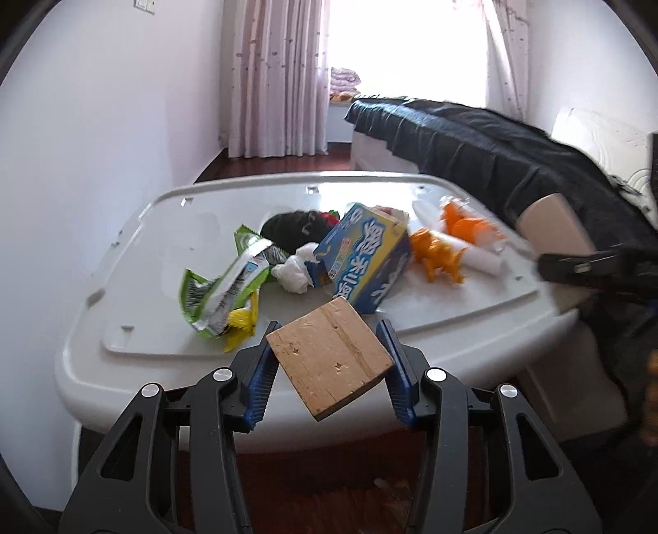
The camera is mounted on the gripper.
So how far away from us is the spot at pixel (387, 367) in this picture in cm? -> In camera coordinates, the spot at pixel (387, 367) has a depth of 8 cm.
How much distance separates the camera from the white table near (411, 189) in cm? -> Along the camera's viewing axis, the white table near (411, 189) is 47 cm out.
I'd like to know which is nearer the camera: the spot at pixel (125, 216) or the spot at pixel (524, 249). -> Between the spot at pixel (125, 216) and the spot at pixel (524, 249), the one closer to the camera is the spot at pixel (524, 249).
